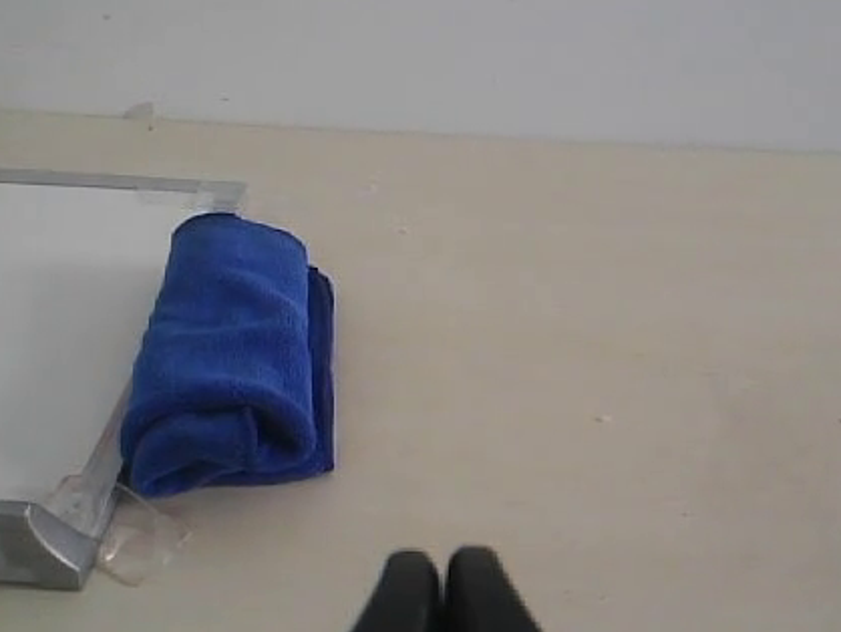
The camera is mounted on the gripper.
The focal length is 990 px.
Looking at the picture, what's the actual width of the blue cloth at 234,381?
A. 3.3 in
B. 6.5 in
A. 3.3 in
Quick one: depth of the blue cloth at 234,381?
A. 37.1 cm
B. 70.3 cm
A. 37.1 cm
